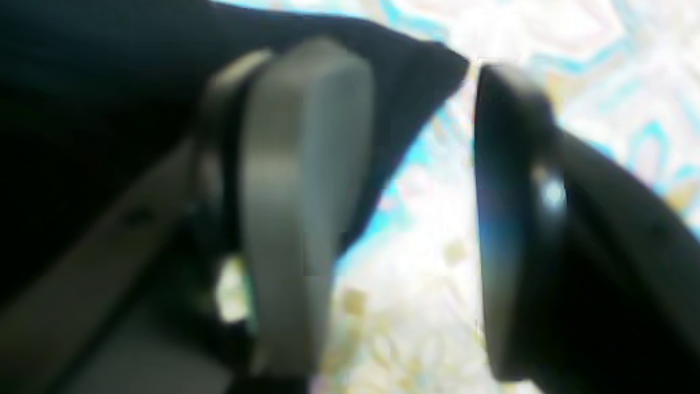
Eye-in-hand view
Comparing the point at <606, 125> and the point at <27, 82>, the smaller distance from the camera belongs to the point at <27, 82>.
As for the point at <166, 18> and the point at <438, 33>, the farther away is the point at <438, 33>.
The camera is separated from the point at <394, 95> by 22.5 centimeters.
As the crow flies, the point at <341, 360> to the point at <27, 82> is 11.7 centimeters.
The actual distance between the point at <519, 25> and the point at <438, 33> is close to 2.8 centimeters.
